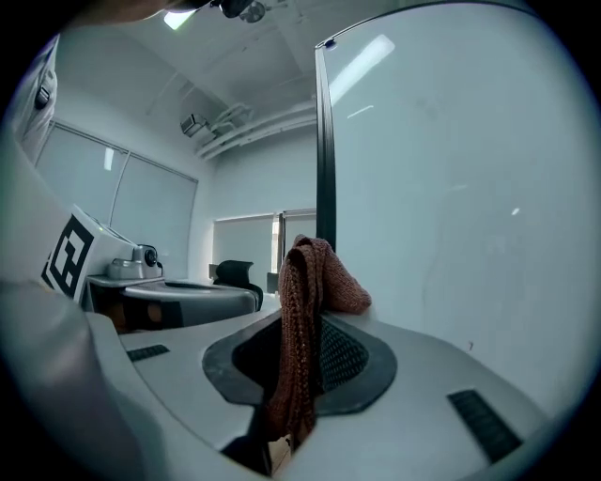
Does the spot at pixel (348, 338) or the spot at pixel (203, 198) sit farther from the camera?
Answer: spot at pixel (203, 198)
how far the spot at pixel (229, 231) from the spot at pixel (348, 338)
Answer in m. Just the number.
Answer: 2.40
If you measured from the camera, would the spot at pixel (298, 147) or the spot at pixel (238, 272) be closer?
Answer: spot at pixel (238, 272)
What's the z-distance of the spot at pixel (201, 222) from the camera (m)? Just the number.
Answer: 2.09
Estimate how far the spot at pixel (238, 272) lies from the spot at pixel (205, 223) in the physical scene. Answer in m. Just the number.
Answer: 1.78
What's the camera depth reading for the spot at pixel (229, 231) (m)? Just the number.
Answer: 2.14
Guess how far the spot at pixel (205, 223) is from the lens. Answer in m. Just the number.
Answer: 2.15
